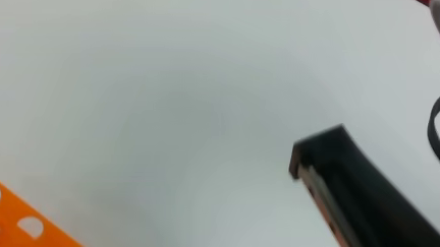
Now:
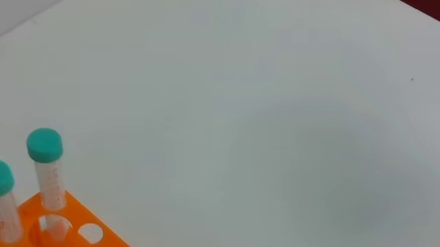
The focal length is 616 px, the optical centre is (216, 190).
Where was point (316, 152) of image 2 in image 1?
[230, 105]
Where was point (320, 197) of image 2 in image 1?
[234, 150]
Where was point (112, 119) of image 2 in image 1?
[14, 74]
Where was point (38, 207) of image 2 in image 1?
out of view
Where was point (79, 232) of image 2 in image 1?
out of view
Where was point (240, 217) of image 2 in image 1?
[153, 173]
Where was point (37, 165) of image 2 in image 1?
out of view
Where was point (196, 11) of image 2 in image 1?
out of view
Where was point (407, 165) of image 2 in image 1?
[322, 115]
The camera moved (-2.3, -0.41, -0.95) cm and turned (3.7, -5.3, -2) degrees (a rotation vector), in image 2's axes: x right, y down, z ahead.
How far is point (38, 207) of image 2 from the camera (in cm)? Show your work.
Match in image 1: out of view, so can't triangulate
Estimated depth: about 40.6 cm
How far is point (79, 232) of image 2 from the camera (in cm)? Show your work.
Match in image 1: out of view, so can't triangulate
Estimated depth: about 41.7 cm
